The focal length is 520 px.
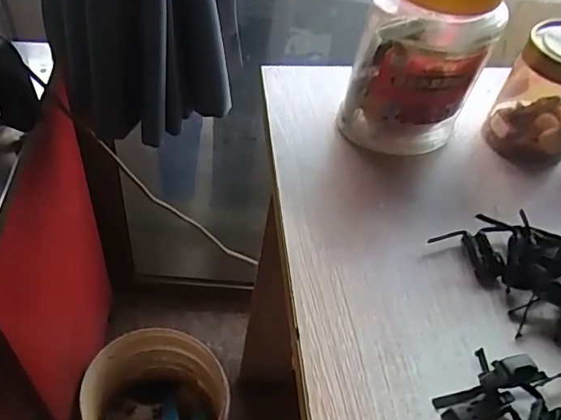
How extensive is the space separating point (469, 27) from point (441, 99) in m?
0.06

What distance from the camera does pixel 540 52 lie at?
534 mm

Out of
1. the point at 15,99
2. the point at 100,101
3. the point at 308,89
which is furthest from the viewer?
the point at 100,101

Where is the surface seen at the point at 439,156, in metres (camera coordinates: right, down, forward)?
(0.156, -0.049, 0.567)

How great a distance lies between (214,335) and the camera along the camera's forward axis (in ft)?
4.04

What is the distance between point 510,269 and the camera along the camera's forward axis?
44.5 cm

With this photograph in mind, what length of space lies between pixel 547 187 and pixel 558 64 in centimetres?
11.5

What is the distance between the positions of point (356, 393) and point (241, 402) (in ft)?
2.62

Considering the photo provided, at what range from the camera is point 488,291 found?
1.480ft

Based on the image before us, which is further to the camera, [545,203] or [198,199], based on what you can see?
[198,199]

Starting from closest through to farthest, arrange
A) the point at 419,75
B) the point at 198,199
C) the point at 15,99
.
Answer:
the point at 419,75, the point at 15,99, the point at 198,199

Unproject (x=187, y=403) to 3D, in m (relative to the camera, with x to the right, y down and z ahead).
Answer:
(-0.200, 0.413, 1.034)

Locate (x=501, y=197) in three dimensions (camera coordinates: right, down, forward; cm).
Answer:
(20.6, -0.7, 53.9)

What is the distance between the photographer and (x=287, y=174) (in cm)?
53.1

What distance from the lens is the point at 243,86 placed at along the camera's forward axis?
0.90 m

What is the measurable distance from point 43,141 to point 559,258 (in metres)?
0.54

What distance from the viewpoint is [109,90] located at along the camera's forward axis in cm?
81.6

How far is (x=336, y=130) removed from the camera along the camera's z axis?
58.1cm

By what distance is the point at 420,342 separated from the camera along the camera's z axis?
0.41 meters

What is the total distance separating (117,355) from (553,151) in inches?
29.86

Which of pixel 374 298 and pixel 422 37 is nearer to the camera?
pixel 374 298

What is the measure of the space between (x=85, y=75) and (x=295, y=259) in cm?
54.7

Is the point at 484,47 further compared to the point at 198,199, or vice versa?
the point at 198,199
